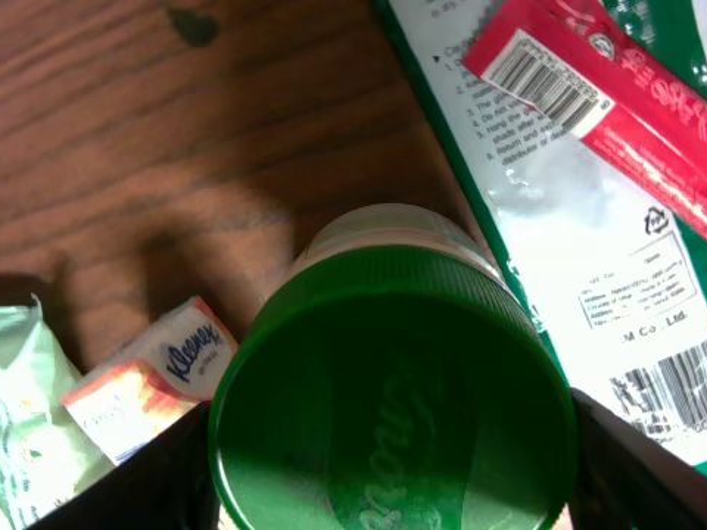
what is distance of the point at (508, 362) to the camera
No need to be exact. 0.07 m.
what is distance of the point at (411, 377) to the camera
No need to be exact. 0.08 m.
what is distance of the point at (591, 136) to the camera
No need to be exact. 0.13 m.
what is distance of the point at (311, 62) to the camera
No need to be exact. 0.15 m.
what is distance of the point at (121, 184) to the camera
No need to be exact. 0.16 m.
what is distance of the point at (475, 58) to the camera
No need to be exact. 0.13 m.
